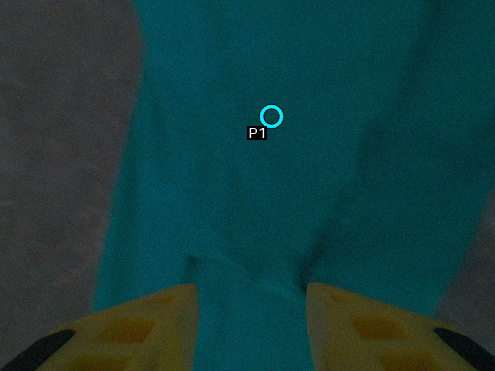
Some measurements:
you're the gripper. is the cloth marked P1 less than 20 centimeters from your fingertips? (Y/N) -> Y
